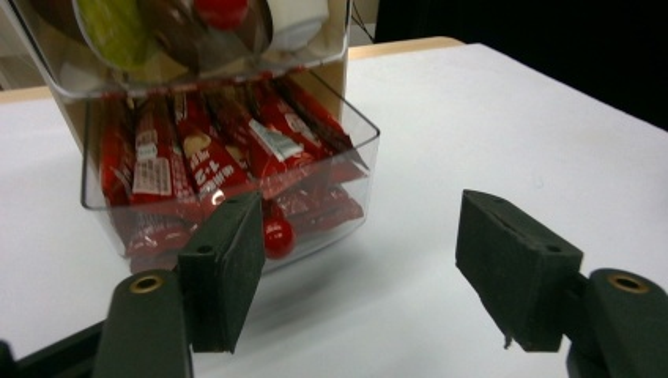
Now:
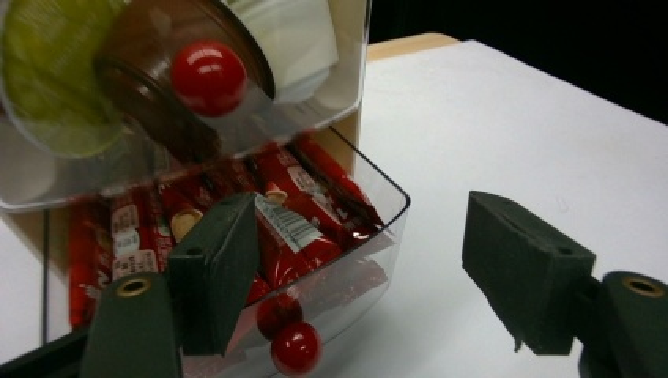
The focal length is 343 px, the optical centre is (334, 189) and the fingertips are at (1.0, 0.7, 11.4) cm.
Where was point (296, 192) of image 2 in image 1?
[289, 132]
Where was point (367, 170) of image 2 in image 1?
[352, 118]
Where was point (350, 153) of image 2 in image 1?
[338, 103]
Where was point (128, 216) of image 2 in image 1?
[149, 137]
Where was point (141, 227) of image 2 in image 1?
[159, 144]
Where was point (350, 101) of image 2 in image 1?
[336, 51]
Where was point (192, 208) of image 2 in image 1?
[202, 133]
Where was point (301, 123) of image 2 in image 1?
[294, 63]
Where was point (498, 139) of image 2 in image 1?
[488, 126]
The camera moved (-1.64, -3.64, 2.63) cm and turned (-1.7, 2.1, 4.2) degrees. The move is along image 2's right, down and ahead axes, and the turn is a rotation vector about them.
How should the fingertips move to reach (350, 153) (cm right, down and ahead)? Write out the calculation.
Same point in image 1: (338, 103)
Lens distortion: small
With the camera's turn undone = (338, 103) rotated by (1.7, -2.1, -4.2) degrees = (319, 92)
Shift in y = 92 - 153 = -61 px
Pixels from centre = 92 - 189 = -97 px
Depth = (focal length * move down - pixels from centre * move ahead) / shift = (343 * (-3.64) - (-97) * 2.63) / (-61) = (-1248.52 - (-255.11)) / (-61) = -993.41 / (-61) = 16.3 cm
Right of the camera = (x - centre x) * depth / focal length = (350 - 334) * 16.3 / 343 = 0.8 cm
Down from the camera = (y - centre y) * depth / focal length = (153 - 189) * 16.3 / 343 = -1.7 cm
From the fingertips = (right, down, depth) - fingertips = (0.8, -1.7, 16.3) - (1.0, 0.7, 11.4) = (-0.2, -2.4, 4.9) cm
Between the fingers? no
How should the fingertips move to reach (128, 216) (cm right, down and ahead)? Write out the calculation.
Same point in image 1: (149, 137)
Lens distortion: small
With the camera's turn undone = (149, 137) rotated by (1.7, -2.1, -4.2) degrees = (128, 140)
Shift in y = 140 - 216 = -76 px
Pixels from centre = 140 - 189 = -49 px
Depth = (focal length * move down - pixels from centre * move ahead) / shift = (343 * (-3.64) - (-49) * 2.63) / (-76) = (-1248.52 - (-128.87)) / (-76) = -1119.65 / (-76) = 14.7 cm
Right of the camera = (x - centre x) * depth / focal length = (128 - 334) * 14.7 / 343 = -8.8 cm
Down from the camera = (y - centre y) * depth / focal length = (216 - 189) * 14.7 / 343 = 1.2 cm
From the fingertips = (right, down, depth) - fingertips = (-8.8, 1.2, 14.7) - (1.0, 0.7, 11.4) = (-9.8, 0.5, 3.3) cm
Between the fingers? no
